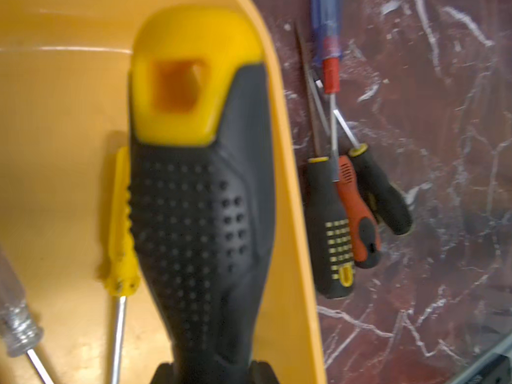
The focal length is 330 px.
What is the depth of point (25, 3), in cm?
12.6
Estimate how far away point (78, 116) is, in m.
0.160
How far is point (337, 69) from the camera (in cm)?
24.4
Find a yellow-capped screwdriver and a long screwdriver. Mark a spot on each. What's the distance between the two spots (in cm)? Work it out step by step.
Yellow-capped screwdriver: at (122, 282), depth ≈ 15.7 cm
Long screwdriver: at (325, 212), depth ≈ 23.1 cm
Offset across the image ≈ 12.5 cm
Depth offset = 23.1 − 15.7 = 7.4 cm
Distance = √(offset across the image² + depth offset²) = √(12.5² + 7.4²) = 14.5 cm
